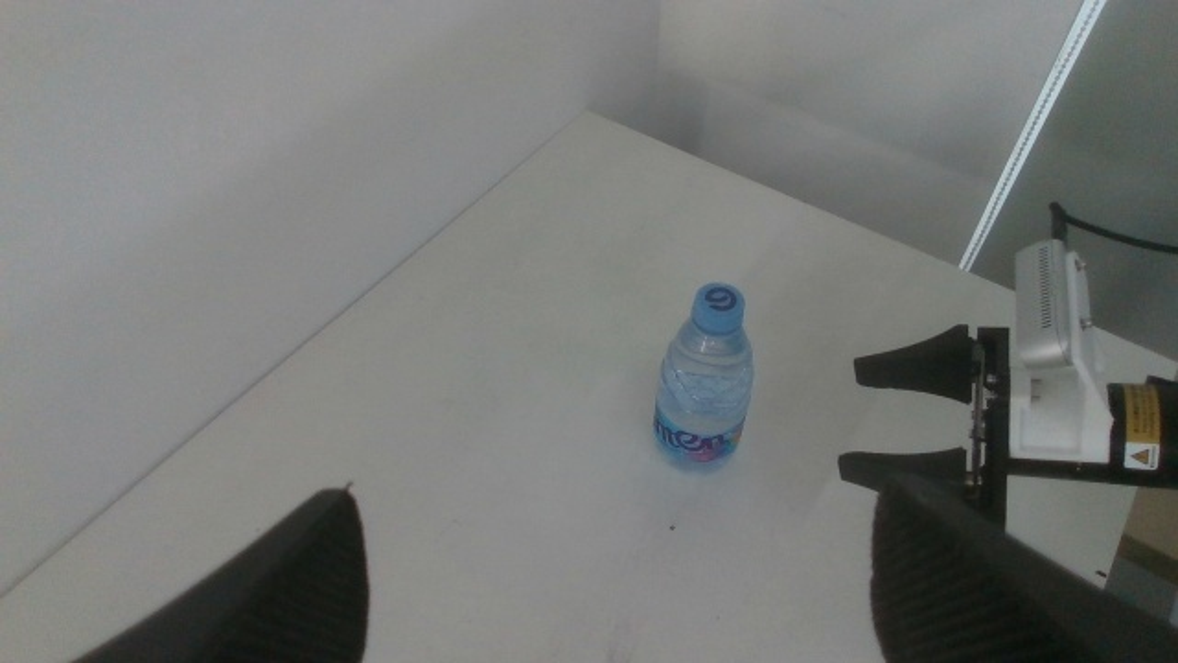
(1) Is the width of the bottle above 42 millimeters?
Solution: Yes.
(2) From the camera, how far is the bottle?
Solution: 545 millimeters.
